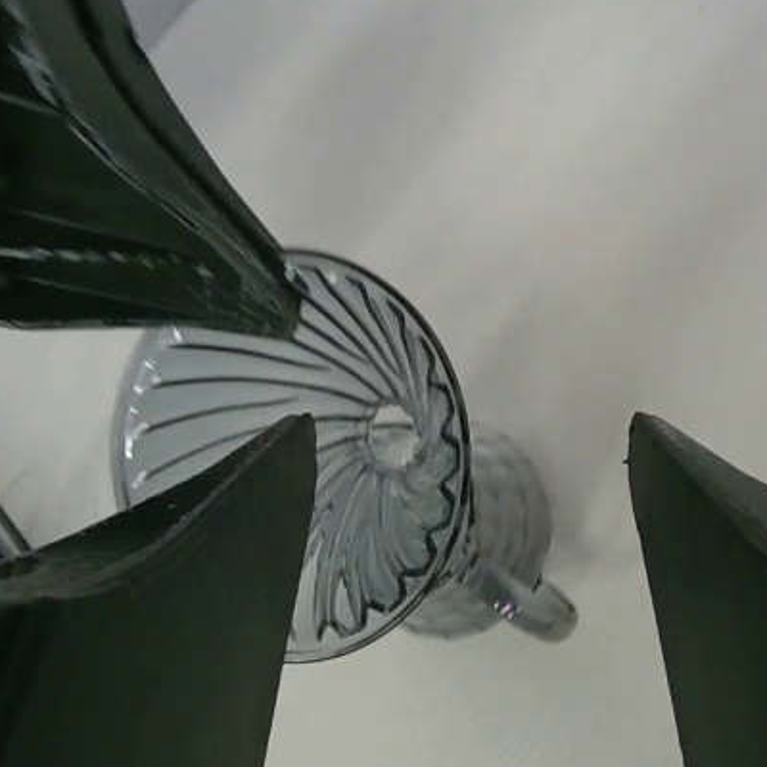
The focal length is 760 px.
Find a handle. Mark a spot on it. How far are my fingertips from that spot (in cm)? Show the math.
Where the fingertips would meet: at (460, 420), depth ≈ 14.9 cm
Handle: at (541, 612), depth ≈ 31.3 cm
Ahead = object depth - fingertip depth = 31.3 - 14.9 = 16.4 cm
Right of the fingertips ≈ 3.3 cm
Down from the fingertips ≈ 9.9 cm
Straight-line distance = sqrt(ahead^2 + right^2 + down^2) = sqrt(16.4^2 + 3.3^2 + 9.9^2) = 19.4 cm
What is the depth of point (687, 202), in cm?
41.7
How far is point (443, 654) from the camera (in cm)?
37.9
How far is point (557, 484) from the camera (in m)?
0.39
